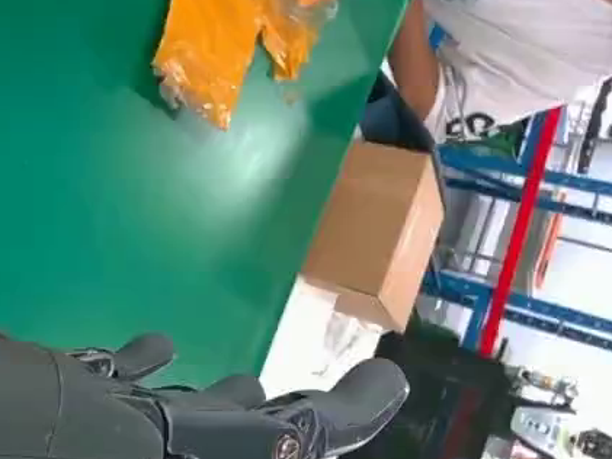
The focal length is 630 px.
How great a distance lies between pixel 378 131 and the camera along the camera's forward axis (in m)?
0.96

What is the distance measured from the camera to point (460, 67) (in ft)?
3.18

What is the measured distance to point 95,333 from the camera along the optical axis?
522 mm

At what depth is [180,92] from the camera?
499 millimetres

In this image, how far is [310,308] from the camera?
0.92 meters
